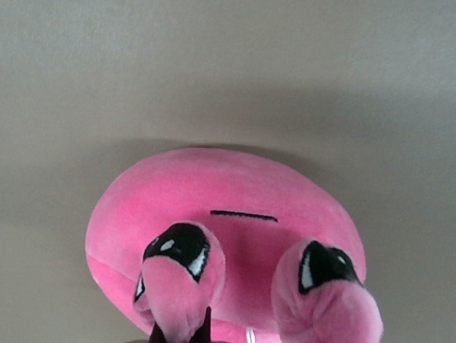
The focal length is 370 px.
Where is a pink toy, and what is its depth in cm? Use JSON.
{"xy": [226, 231], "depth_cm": 21.1}
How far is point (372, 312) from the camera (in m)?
0.165
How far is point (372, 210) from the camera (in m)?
0.323
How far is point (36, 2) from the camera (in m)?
0.258
